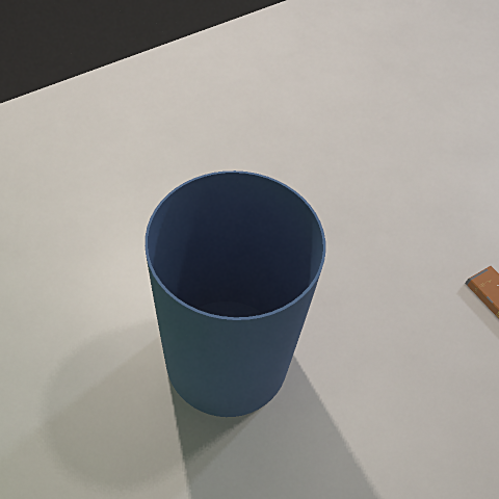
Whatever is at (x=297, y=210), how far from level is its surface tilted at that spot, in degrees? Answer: 90 degrees
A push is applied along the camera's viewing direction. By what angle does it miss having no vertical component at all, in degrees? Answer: 56 degrees
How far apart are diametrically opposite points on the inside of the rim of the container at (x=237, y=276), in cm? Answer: 10cm
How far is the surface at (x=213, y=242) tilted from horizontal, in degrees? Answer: 90 degrees
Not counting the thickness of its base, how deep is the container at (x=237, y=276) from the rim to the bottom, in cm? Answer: 17cm
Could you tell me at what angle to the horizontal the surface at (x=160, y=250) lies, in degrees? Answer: 90 degrees
